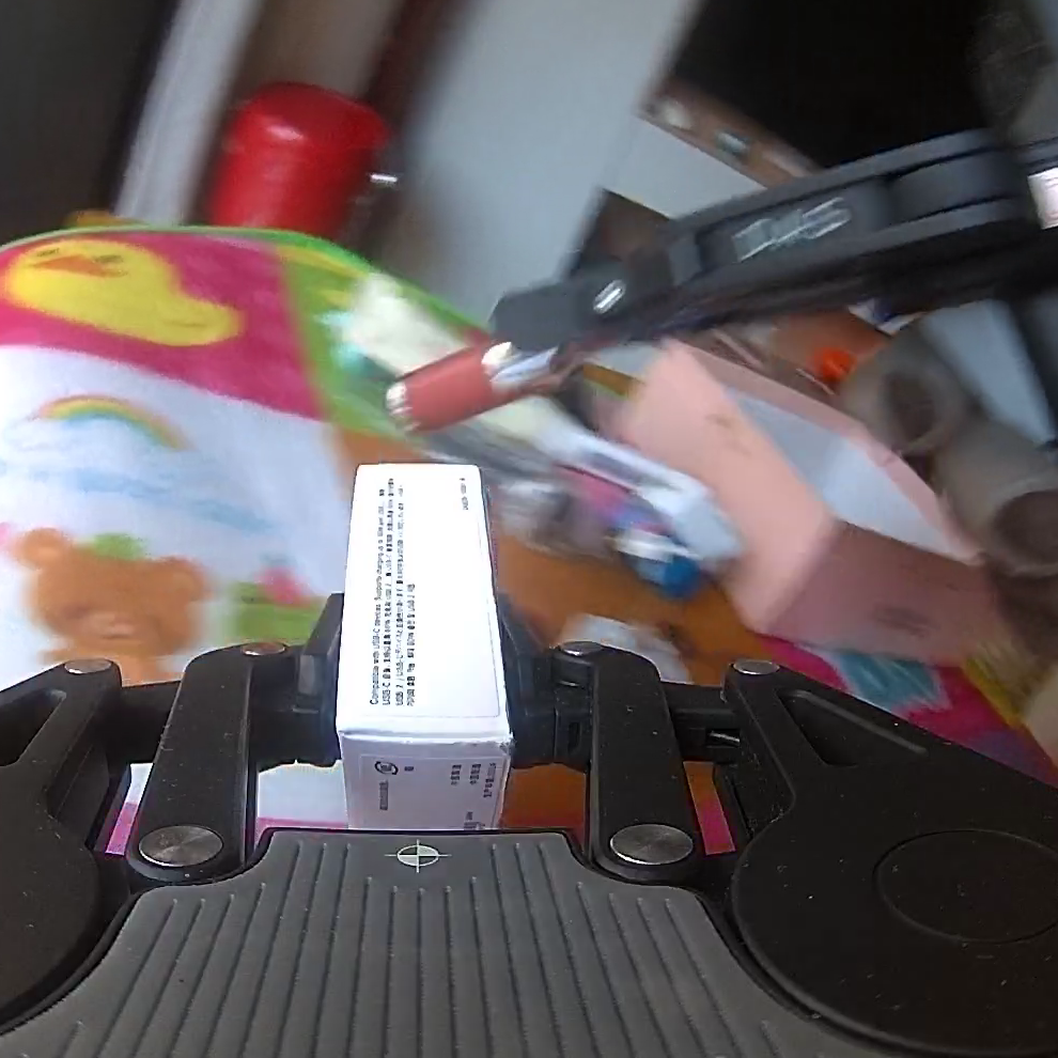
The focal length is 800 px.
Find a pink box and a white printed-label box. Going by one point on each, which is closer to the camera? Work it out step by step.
Pink box: pixel (841, 549), depth ≈ 33.4 cm
White printed-label box: pixel (421, 603), depth ≈ 11.3 cm
Comparison: 11.3 < 33.4
Answer: white printed-label box
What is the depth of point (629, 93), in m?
1.741
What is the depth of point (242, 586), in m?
0.240
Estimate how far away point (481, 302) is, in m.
1.930
